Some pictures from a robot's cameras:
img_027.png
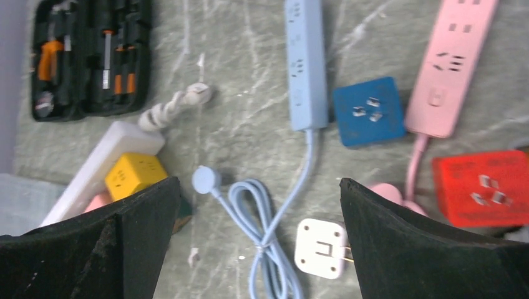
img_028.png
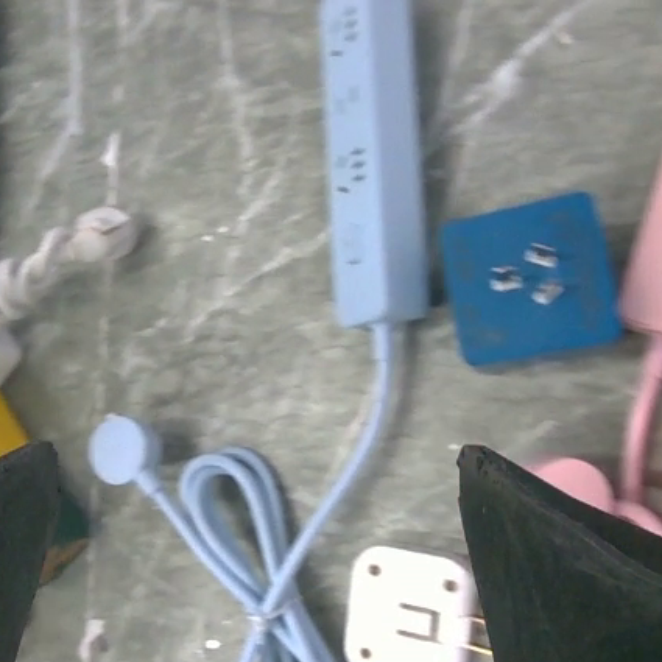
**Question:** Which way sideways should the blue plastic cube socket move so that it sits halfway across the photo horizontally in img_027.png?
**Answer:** Left.

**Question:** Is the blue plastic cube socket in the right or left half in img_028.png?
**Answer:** Right.

